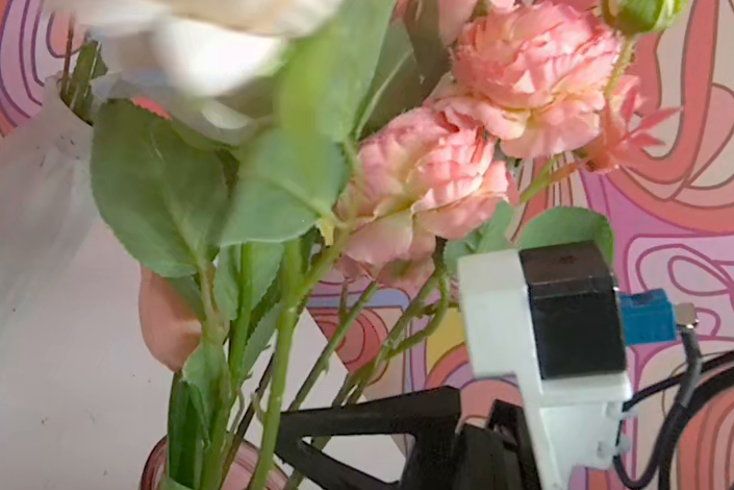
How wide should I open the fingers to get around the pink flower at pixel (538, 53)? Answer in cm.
6 cm
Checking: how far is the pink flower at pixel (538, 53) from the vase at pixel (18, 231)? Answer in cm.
34 cm
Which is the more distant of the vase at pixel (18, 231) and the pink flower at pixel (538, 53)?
the vase
